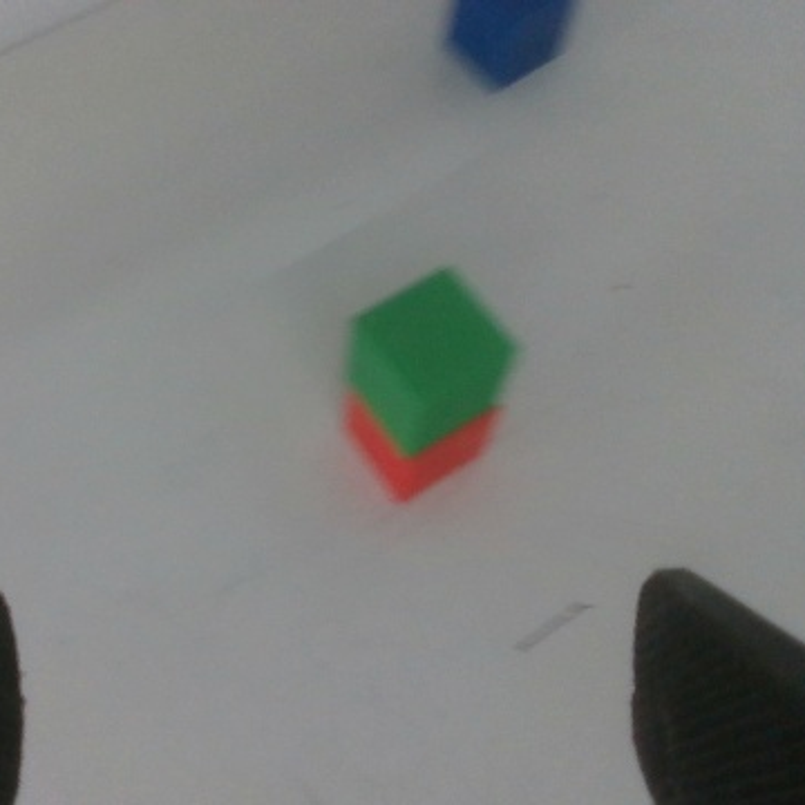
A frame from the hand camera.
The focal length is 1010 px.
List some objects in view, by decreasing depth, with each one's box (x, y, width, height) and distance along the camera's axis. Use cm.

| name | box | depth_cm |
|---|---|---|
| red cube | [344, 394, 157, 107] | 45.8 |
| green cube | [347, 268, 170, 188] | 40.4 |

